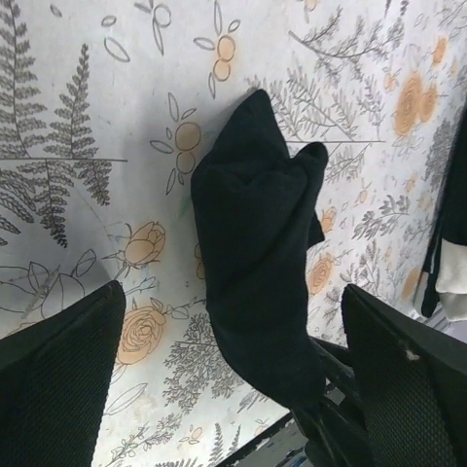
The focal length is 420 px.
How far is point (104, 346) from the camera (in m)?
0.125
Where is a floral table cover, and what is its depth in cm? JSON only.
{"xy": [27, 114], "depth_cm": 11.4}
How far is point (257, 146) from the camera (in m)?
0.155
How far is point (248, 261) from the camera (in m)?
0.132
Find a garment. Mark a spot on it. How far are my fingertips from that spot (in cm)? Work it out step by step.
Where the fingertips would meet: pixel (234, 290), depth ~ 14.9 cm
Garment: pixel (257, 187), depth ~ 12.6 cm
Forward = object depth - fingertip depth = 12.6 - 14.9 = -2.3 cm
Right of the fingertips ~ 0.7 cm
Down from the fingertips ~ -3.4 cm
Distance = sqrt(forward**2 + right**2 + down**2) = sqrt((-2.3)**2 + 0.7**2 + (-3.4)**2) = 4.2 cm
